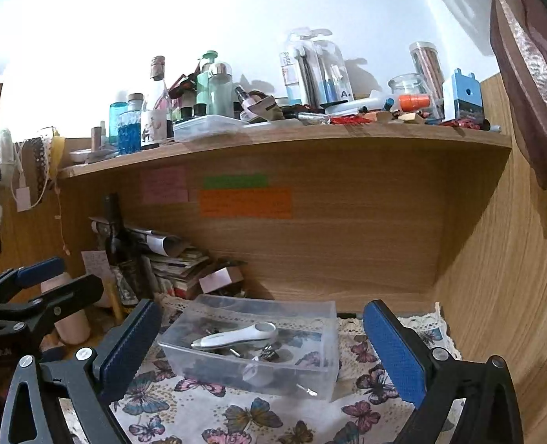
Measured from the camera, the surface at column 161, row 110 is 31.1 cm away.
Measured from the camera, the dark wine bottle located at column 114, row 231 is 39.0 cm away.
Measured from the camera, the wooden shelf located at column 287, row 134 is 23.9 cm away.
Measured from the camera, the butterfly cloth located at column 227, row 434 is 21.0 cm away.
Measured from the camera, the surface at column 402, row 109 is 22.8 cm away.
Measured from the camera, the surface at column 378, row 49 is 37.0 cm away.
